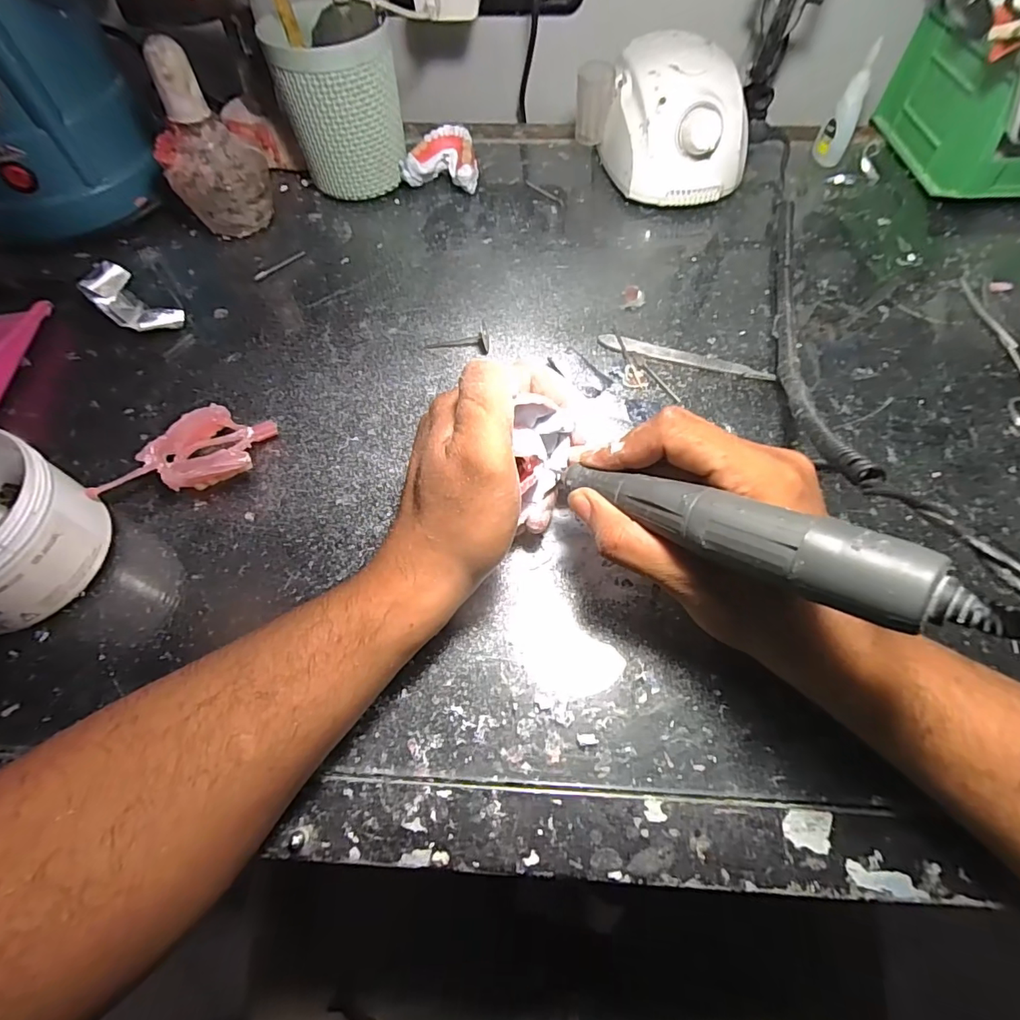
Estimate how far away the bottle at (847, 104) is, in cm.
43.5
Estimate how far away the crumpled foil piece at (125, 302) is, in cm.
36.7
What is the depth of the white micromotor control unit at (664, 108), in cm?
42.8
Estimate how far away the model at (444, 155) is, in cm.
45.0
